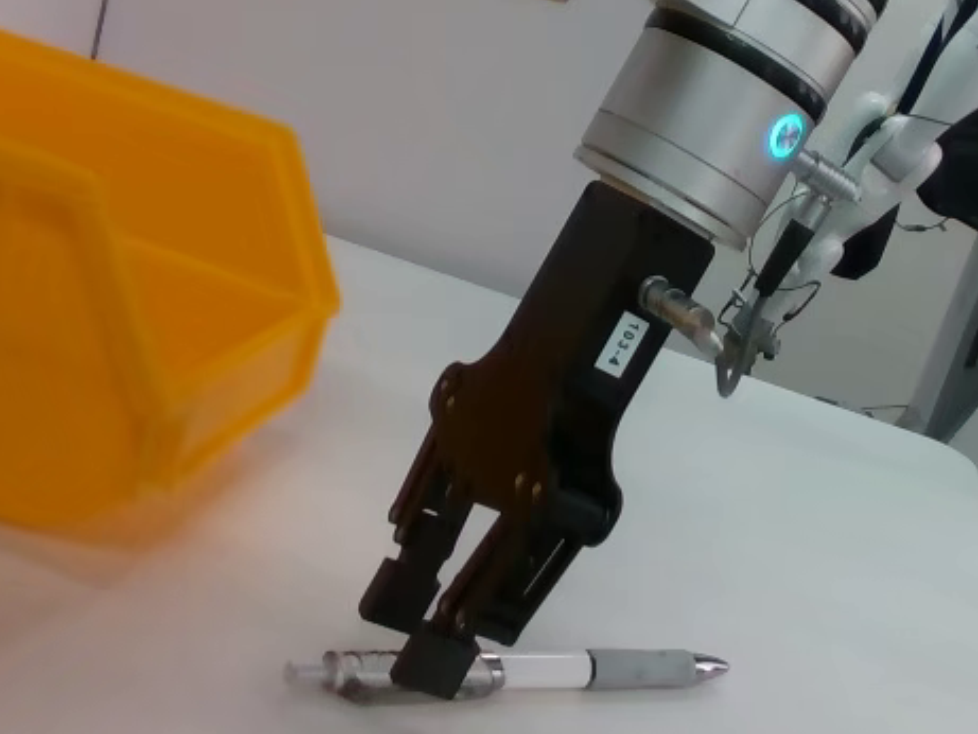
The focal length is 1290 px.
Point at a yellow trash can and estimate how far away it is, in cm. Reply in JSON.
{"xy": [143, 327], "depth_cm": 36.6}
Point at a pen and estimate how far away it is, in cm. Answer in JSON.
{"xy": [525, 673], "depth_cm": 40.4}
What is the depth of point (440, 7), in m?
0.789
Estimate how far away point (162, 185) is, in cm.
48.5
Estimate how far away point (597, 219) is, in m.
0.340
